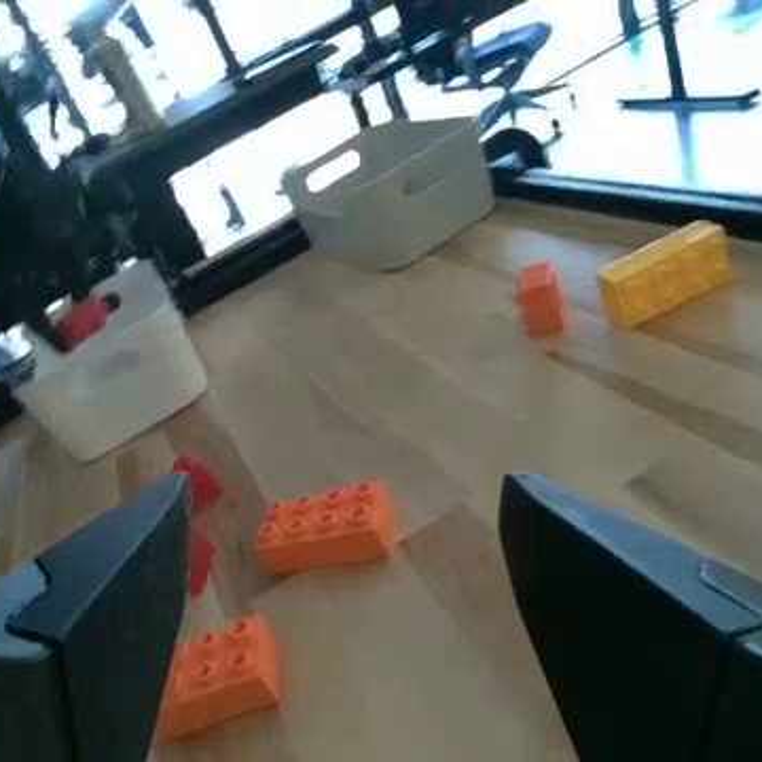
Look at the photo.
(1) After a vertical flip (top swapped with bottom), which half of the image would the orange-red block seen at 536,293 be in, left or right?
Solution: Right.
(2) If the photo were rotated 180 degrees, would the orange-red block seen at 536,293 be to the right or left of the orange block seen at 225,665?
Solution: Left.
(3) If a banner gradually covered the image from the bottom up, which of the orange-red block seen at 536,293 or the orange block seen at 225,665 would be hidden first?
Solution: The orange block.
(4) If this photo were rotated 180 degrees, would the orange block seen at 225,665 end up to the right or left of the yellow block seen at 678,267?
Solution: Right.
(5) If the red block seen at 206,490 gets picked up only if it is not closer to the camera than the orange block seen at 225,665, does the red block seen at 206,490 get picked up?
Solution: Yes.
